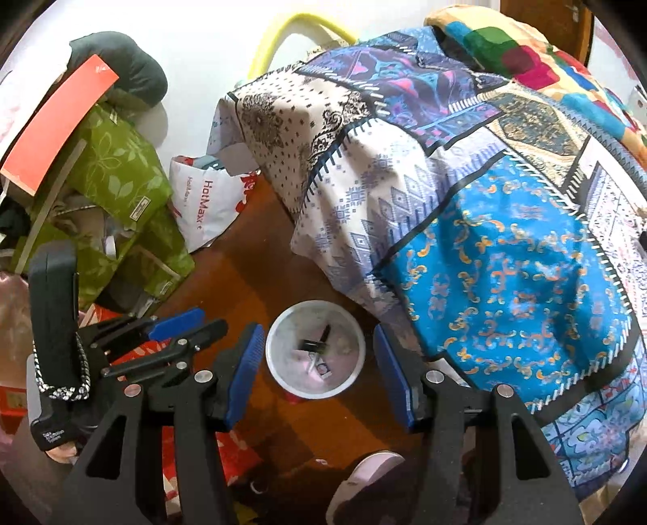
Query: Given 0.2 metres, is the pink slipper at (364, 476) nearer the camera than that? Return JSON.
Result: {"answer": false}
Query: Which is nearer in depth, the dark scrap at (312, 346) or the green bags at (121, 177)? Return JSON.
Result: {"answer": "green bags"}
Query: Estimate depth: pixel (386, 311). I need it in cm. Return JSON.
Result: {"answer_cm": 27.5}
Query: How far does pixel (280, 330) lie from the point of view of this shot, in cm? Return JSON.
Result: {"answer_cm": 47.8}
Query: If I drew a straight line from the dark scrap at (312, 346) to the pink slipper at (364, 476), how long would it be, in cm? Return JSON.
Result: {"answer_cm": 34.2}
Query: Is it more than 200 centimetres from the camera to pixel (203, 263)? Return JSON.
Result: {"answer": false}
